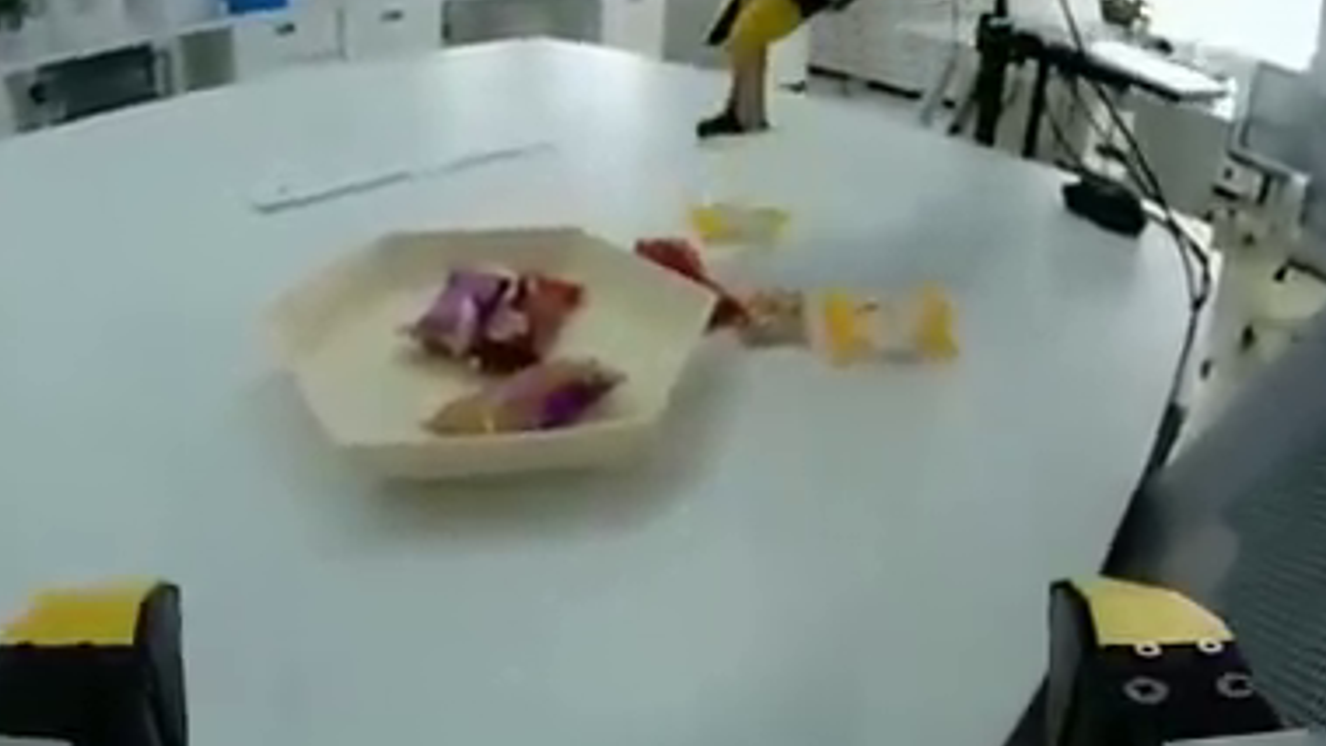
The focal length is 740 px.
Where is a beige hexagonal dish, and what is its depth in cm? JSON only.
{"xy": [376, 390], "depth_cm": 33.4}
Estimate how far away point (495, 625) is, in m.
0.23
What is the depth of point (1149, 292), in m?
0.48
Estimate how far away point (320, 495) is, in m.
0.28
